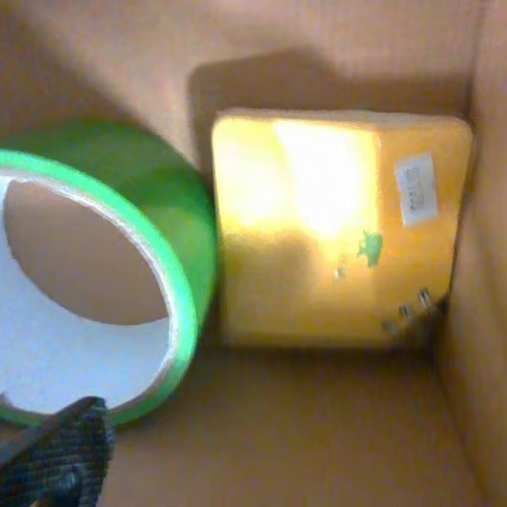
The forward offset of the green tape roll from the gripper's fingertips along the tool axis is 5.5 cm.
Seen from the wrist camera, the green tape roll is offset from the fingertips by 10.2 cm left.
